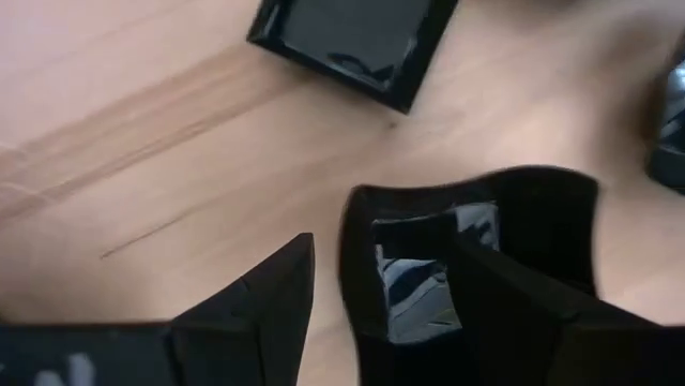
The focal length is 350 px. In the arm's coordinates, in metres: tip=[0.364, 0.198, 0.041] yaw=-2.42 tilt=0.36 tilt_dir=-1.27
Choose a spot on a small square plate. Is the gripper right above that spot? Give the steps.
Small square plate: pixel (365, 42)
Spot straight below the gripper: (375, 252)
Offset right in the picture ≈ 0.001 m
Offset up in the picture ≈ 0.074 m
Picture right, in the arm's axes = (cos(yaw), sin(yaw)) = (cos(-2.42), sin(-2.42)) = (-0.751, -0.661)
Picture up, in the arm's axes = (-sin(yaw), cos(yaw)) = (0.661, -0.751)
Move = offset right × picture right + offset up × picture up = 0.001 × (-0.751, -0.661) + 0.074 × (0.661, -0.751) = (0.048, -0.056) m
Target = tip + move = (0.364, 0.198) + (0.048, -0.056) = (0.412, 0.142) m
Distance to move = √(0.048² + (-0.056)²) = 0.074 m
Lined up (within 0.02 m)? 0.074 ≥ 0.02, so no
